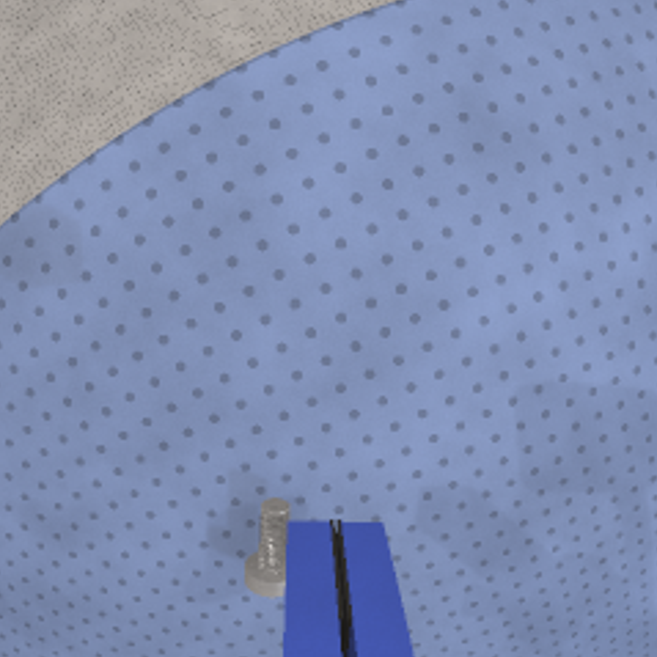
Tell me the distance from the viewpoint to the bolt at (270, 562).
197 mm.
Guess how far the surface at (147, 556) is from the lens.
The camera is 210 mm from the surface at (147, 556).
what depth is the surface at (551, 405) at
Roughly 207 mm.
